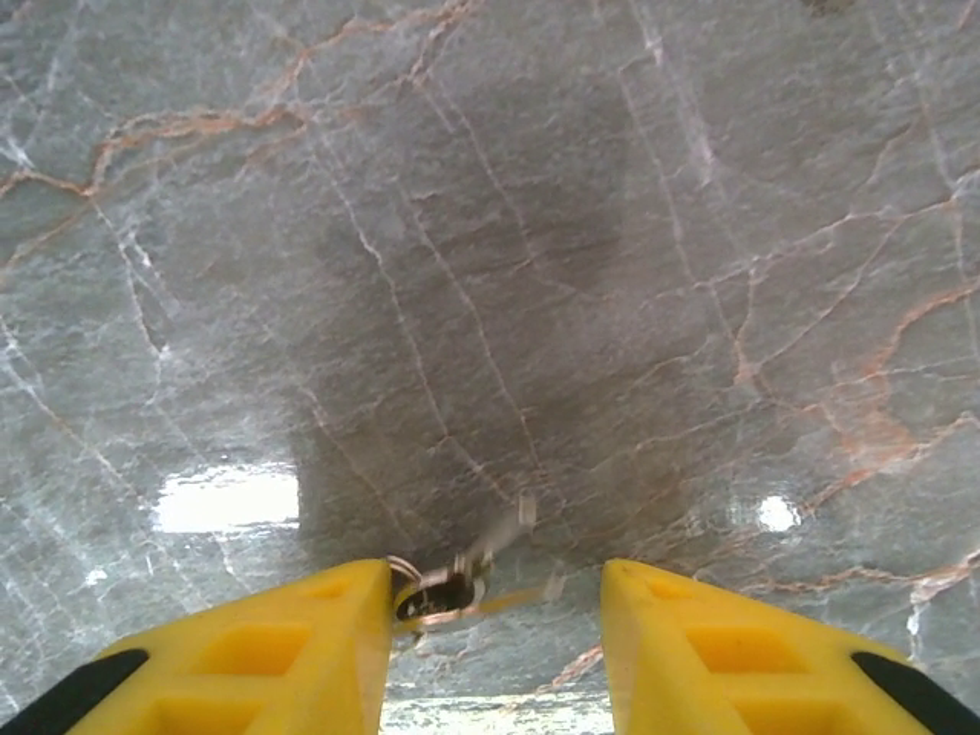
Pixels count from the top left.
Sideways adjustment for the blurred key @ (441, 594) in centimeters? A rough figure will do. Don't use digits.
Left one centimetre

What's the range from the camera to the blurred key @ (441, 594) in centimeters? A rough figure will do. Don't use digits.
Ten centimetres

